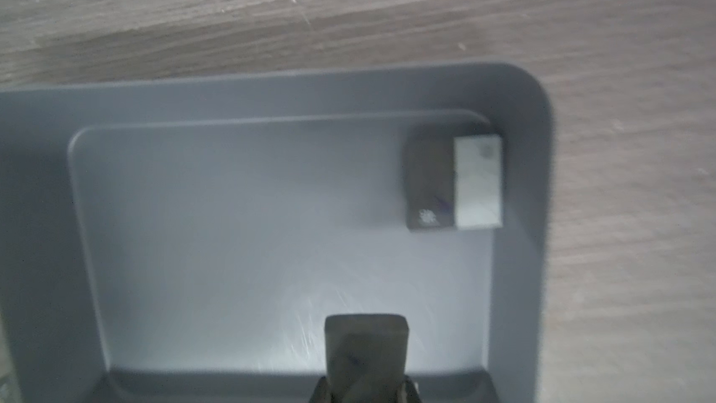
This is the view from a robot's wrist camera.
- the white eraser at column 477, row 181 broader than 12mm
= Yes
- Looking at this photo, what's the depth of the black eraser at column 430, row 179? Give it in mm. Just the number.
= 151
